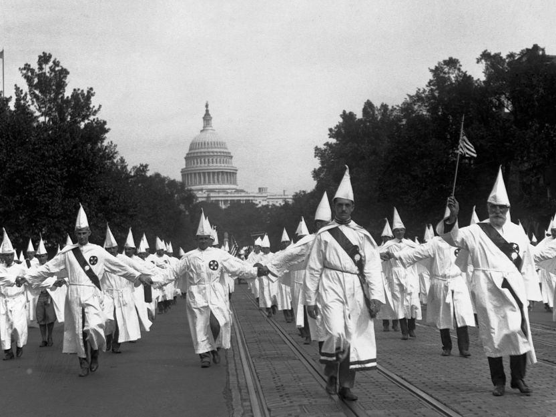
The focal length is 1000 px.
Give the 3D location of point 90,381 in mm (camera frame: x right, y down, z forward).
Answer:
(-2377, 2191, 12717)

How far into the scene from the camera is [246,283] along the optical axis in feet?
245

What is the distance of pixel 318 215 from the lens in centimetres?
1176

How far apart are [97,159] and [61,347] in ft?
101

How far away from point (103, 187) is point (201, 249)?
117 feet

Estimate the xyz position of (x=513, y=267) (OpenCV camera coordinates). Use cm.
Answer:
(239, 60, 1018)

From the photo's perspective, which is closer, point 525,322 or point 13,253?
point 525,322

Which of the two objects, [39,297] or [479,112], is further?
[479,112]

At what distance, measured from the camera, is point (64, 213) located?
154 feet

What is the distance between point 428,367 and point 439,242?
10.3 ft

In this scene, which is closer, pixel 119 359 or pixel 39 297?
pixel 119 359

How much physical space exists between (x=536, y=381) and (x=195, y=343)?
5.26 meters

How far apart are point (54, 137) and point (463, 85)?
21969mm

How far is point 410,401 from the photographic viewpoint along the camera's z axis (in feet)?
31.6

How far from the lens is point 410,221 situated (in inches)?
2203

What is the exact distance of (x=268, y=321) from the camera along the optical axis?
25001 mm

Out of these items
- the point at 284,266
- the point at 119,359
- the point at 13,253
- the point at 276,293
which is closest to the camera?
the point at 284,266

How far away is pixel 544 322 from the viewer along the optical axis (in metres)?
20.7

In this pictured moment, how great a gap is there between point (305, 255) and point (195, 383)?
2048 mm

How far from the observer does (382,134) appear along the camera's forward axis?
74982 millimetres

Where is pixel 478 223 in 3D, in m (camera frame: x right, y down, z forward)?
(2.15, 0.16, 10.75)

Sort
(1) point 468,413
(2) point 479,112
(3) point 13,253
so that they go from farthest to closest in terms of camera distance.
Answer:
(2) point 479,112, (3) point 13,253, (1) point 468,413

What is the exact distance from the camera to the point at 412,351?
1496cm
